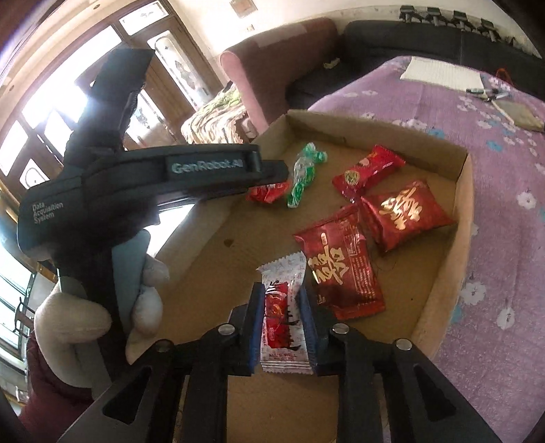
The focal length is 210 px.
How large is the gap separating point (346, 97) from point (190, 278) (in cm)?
33.2

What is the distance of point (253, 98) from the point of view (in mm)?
1093

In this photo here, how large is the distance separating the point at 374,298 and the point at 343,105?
0.274 metres

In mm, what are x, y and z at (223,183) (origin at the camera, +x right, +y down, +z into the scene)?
(-21, -16, 88)

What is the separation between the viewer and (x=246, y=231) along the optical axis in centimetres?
19.2

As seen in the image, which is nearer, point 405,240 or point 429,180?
point 405,240

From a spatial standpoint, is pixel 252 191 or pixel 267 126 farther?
pixel 267 126

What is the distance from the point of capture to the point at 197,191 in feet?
0.273

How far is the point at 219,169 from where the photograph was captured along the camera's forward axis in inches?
3.37

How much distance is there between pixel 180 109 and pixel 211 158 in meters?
3.106

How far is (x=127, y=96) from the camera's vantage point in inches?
2.88

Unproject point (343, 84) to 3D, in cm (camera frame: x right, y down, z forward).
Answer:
(42.2, -84.6, 105.3)

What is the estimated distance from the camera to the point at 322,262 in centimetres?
12.8

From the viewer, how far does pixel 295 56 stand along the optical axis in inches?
40.26

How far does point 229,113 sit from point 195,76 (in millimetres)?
1593

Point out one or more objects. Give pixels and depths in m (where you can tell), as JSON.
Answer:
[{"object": "long dark-red packet", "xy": [342, 268], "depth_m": 0.121}, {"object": "white-and-red sachet", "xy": [281, 306], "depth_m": 0.120}, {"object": "cardboard box", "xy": [442, 300], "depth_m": 0.085}, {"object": "purple blanket", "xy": [496, 203]}, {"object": "small red pack", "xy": [369, 169], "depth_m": 0.161}]

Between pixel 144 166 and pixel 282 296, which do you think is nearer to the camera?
pixel 144 166

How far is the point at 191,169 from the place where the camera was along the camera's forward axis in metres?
0.077
